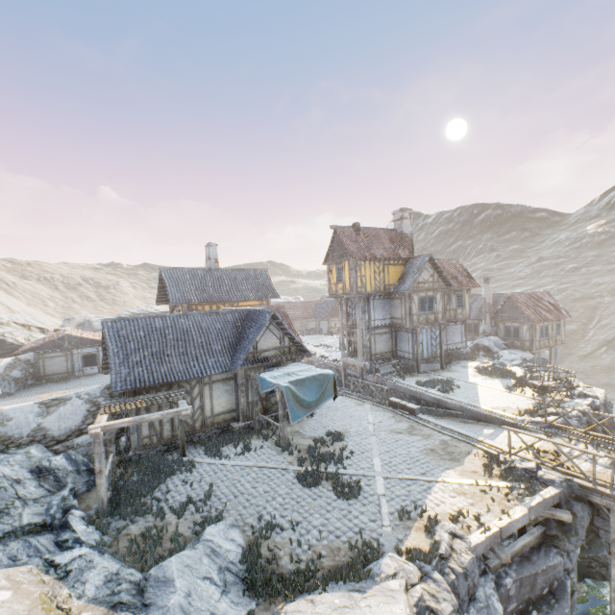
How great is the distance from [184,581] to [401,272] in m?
25.2

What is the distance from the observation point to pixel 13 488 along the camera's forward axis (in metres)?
9.92

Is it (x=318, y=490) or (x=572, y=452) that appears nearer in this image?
(x=318, y=490)

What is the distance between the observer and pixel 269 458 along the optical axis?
1349cm

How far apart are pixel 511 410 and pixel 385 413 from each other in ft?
22.8

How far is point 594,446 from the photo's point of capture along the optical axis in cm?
1288

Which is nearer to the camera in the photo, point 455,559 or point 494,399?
point 455,559

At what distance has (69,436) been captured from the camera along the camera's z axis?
1468 centimetres

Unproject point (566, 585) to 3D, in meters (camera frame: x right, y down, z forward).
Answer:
(8.40, 9.02, 9.97)

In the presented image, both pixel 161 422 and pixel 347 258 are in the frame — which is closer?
pixel 161 422

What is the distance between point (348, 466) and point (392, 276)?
18140 millimetres

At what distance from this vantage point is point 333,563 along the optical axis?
806 cm

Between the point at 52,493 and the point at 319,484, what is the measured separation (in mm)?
9453

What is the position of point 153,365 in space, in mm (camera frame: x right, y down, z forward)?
(-7280, 2744, 14516)

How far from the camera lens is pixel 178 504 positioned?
35.2 feet

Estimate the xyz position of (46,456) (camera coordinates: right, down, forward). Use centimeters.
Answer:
(-1079, 618, 1272)

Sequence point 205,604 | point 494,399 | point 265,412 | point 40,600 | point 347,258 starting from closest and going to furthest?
point 40,600 → point 205,604 → point 265,412 → point 494,399 → point 347,258

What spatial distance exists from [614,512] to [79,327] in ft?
204

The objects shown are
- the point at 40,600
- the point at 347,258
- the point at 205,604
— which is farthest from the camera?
the point at 347,258

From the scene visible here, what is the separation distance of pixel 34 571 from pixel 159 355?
381 inches

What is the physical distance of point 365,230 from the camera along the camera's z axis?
28.1m

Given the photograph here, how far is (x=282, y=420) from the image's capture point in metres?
14.1

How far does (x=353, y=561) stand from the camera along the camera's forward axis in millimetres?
7977
